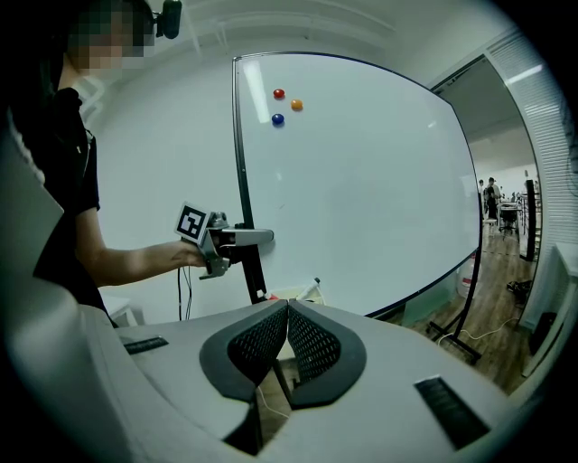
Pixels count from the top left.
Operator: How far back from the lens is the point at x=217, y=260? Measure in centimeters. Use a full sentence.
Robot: Measured from the camera, the point at x=217, y=260 is 25.4 centimeters away.
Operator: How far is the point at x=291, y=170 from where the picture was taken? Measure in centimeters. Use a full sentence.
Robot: The point at x=291, y=170 has a depth from the camera of 28.6 centimeters.
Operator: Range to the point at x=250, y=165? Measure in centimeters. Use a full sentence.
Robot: The depth of the point at x=250, y=165 is 28.0 centimeters.
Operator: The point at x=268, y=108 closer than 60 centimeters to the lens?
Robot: Yes.
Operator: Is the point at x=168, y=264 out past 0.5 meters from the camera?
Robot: No.
